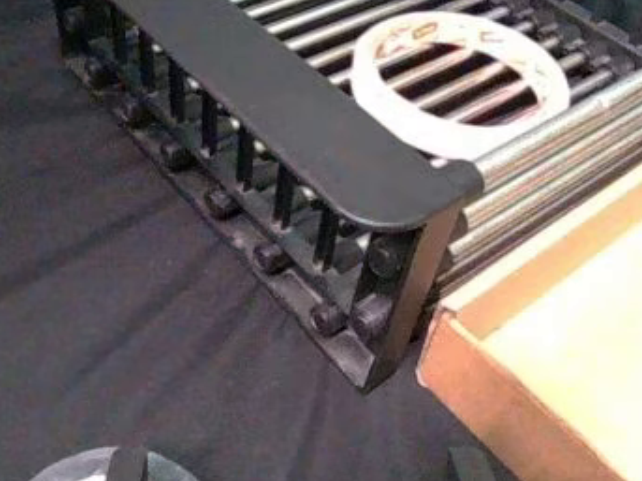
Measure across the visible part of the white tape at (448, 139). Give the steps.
Physical size ≈ 9.1 cm
Edges: (353, 76), (567, 96)
Apparent size = √((567 − 353)² + (96 − 76)²) = 215 px
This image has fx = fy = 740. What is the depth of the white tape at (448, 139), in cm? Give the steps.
Distance = focal length × physical size / apparent size = 740 × 9.1 / 215 = 31.3 cm
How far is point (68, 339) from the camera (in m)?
0.249
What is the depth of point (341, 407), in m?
0.239
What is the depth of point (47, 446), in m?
0.224
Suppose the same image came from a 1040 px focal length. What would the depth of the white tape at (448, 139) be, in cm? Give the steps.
Distance = focal length × physical size / apparent size = 1040 × 9.1 / 215 = 44.0 cm
